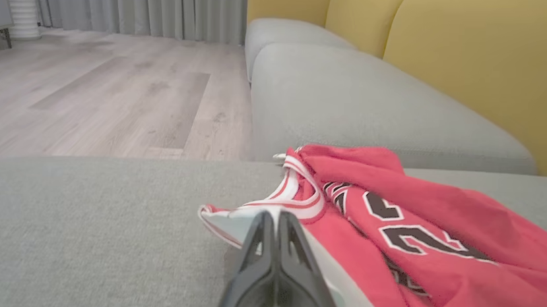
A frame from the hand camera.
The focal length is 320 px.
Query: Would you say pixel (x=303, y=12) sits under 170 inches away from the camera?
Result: yes
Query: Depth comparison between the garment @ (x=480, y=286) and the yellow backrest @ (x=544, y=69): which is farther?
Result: the yellow backrest
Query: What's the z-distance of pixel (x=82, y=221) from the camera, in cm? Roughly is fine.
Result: 27 centimeters
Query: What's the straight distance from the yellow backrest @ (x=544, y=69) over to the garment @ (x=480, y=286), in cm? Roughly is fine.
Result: 80 centimeters
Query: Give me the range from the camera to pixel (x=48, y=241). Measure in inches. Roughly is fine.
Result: 10 inches
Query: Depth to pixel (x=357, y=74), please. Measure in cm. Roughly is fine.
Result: 102 centimeters
